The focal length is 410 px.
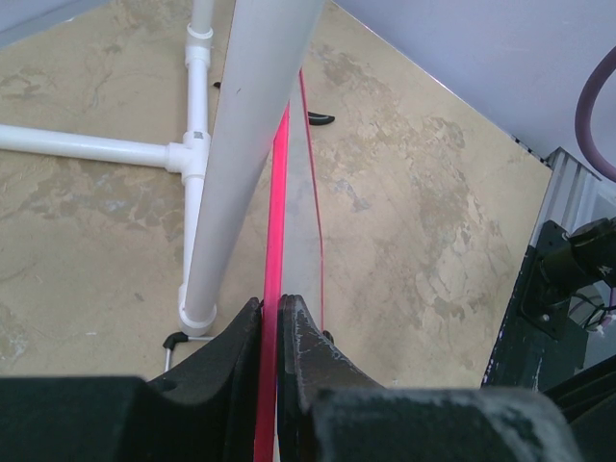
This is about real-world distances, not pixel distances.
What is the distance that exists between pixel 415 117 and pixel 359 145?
0.142 m

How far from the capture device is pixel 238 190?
0.218 meters

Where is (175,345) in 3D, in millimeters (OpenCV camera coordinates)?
(-130, 112, 400)

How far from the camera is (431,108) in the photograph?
2.358 ft

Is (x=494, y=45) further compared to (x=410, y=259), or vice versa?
(x=494, y=45)

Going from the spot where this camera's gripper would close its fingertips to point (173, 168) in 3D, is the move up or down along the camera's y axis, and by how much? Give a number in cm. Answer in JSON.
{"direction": "up", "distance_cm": 9.6}

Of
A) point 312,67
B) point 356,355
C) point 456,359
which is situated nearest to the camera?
point 356,355

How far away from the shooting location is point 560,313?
0.583m

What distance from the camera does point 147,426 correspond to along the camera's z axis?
0.035m

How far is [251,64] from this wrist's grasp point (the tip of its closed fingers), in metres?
0.091

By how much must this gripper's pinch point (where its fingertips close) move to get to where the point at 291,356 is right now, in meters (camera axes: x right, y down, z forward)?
(0.007, 0.002, -0.058)

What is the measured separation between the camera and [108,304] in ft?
1.292

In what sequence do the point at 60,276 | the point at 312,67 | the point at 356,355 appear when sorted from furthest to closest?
the point at 312,67, the point at 356,355, the point at 60,276

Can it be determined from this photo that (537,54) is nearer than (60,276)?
No

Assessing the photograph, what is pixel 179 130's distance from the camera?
517 millimetres

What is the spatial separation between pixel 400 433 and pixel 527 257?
2.219 feet

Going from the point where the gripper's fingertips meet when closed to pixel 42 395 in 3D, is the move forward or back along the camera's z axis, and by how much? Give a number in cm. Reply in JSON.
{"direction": "back", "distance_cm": 11.5}

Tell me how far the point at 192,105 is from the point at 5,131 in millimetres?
200

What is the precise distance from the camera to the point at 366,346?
0.469 meters

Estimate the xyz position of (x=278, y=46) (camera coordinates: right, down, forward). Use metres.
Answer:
(-0.011, -0.068, 0.152)

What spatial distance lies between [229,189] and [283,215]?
70 mm

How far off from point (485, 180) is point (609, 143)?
257 millimetres

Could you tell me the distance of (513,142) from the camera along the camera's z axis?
0.759 metres

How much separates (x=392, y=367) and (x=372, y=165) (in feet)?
0.935

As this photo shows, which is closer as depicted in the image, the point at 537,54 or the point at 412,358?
the point at 412,358

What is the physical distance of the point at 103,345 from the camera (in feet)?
1.236

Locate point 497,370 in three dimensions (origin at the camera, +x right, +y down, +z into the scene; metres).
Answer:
(0.235, 0.173, 0.514)
